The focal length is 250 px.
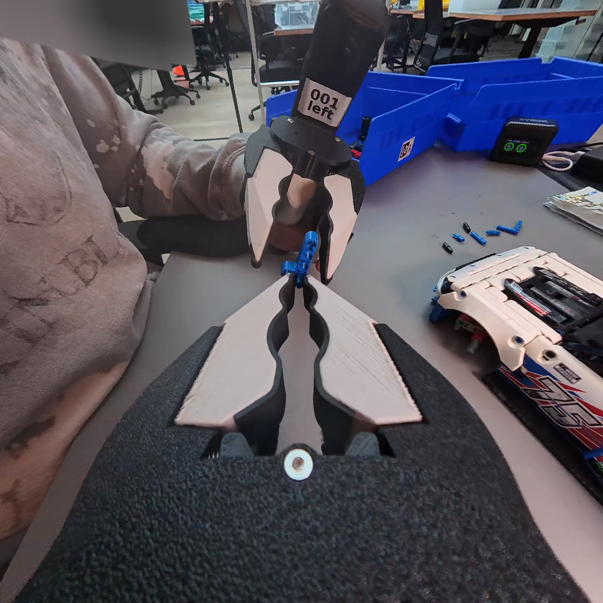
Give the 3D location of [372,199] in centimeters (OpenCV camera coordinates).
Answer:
(11.0, -15.8, 39.2)

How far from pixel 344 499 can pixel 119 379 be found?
0.769 feet

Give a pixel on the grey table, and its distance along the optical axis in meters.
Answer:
(391,228), 0.340 meters

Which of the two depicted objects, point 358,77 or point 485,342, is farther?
point 485,342

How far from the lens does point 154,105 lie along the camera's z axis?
3.696 meters

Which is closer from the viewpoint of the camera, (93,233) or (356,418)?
(356,418)

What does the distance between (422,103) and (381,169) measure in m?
0.104

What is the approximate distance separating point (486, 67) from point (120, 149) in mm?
737

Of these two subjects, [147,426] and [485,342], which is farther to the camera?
[485,342]

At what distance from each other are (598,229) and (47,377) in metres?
0.576

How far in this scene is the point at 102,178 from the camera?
0.312m

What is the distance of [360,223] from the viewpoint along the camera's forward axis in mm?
352

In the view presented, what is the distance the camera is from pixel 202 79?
446.0cm

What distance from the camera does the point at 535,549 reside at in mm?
44

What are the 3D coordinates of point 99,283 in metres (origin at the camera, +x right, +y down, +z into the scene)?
(-0.173, -0.016, 0.217)

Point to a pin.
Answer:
(300, 280)

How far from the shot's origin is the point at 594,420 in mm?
149

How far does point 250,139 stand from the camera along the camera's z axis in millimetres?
192

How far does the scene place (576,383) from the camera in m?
0.154
